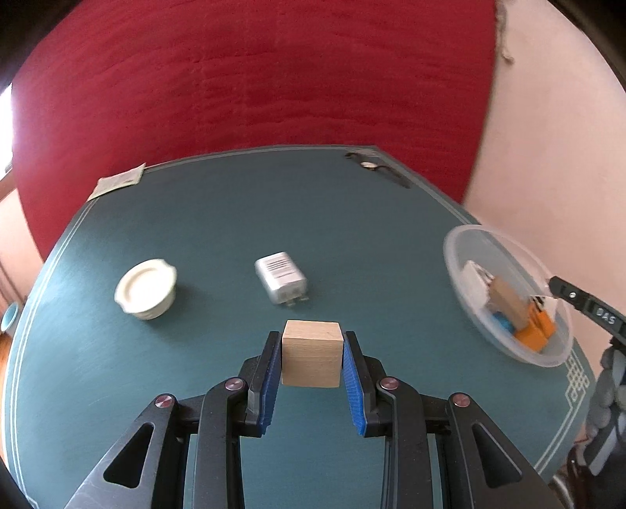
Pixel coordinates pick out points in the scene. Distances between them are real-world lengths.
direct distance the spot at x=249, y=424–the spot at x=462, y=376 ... 19.3 cm
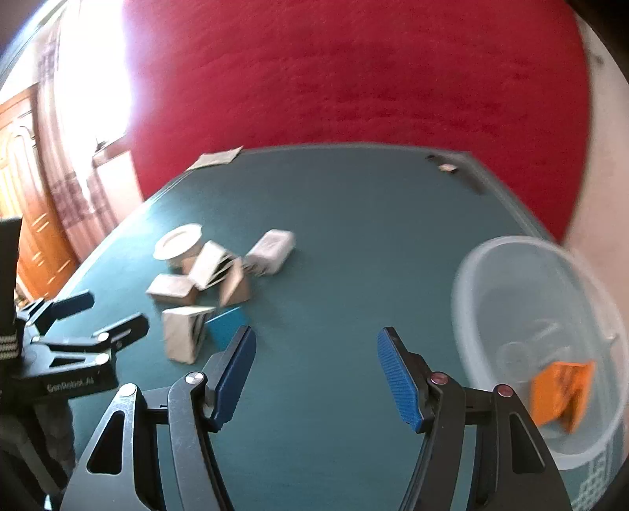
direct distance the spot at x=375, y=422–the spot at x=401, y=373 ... 7.3 cm
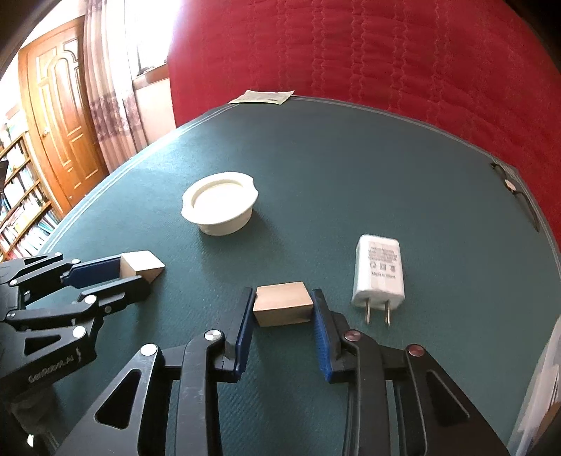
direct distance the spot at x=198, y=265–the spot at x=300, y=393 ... 11.0 cm
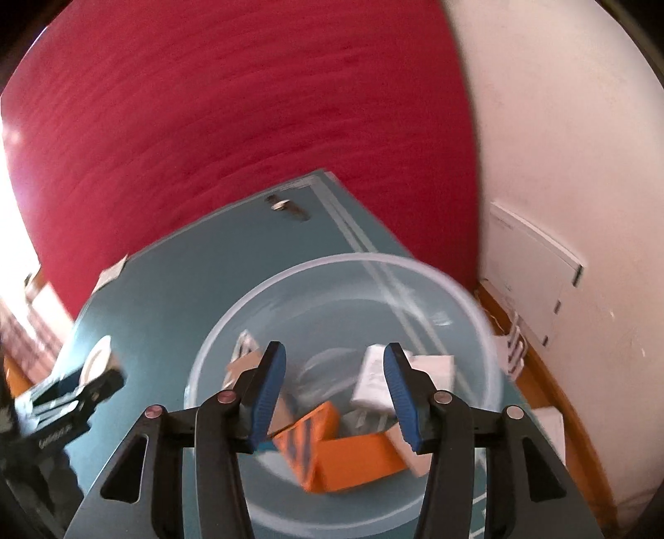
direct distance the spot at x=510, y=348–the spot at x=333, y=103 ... 97.1 cm
